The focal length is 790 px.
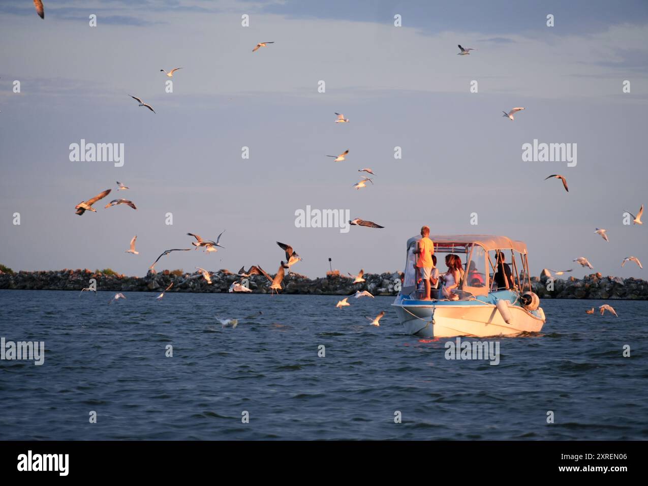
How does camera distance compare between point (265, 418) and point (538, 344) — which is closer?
point (265, 418)

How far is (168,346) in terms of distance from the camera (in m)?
23.8

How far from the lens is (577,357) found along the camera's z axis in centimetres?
2167

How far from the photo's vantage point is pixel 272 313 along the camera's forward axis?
48.0 m

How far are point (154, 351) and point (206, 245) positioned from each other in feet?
11.5

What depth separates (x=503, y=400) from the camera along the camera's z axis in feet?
49.0

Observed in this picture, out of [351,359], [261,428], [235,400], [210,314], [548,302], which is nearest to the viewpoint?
[261,428]

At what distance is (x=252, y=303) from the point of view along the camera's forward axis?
67674 mm

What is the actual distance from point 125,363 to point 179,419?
797 cm

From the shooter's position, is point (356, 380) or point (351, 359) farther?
point (351, 359)

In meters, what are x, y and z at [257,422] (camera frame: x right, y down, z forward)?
(-1.09, 2.94, 13.01)

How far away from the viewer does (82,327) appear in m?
34.2

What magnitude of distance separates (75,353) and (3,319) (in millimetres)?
18753

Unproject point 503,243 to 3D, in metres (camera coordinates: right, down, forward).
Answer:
(5.68, 0.01, 25.14)

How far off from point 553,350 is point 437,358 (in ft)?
14.2

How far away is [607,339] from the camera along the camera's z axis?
1076 inches

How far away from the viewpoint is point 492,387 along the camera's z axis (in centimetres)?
1645

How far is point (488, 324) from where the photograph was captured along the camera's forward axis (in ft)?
77.0

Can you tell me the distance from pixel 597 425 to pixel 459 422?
2.21 m

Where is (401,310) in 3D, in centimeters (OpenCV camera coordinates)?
(235, 205, 2399)

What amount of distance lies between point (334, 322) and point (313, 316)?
5.95 metres

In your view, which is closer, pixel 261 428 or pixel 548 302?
pixel 261 428

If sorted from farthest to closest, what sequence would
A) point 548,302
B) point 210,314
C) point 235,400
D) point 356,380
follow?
point 548,302, point 210,314, point 356,380, point 235,400
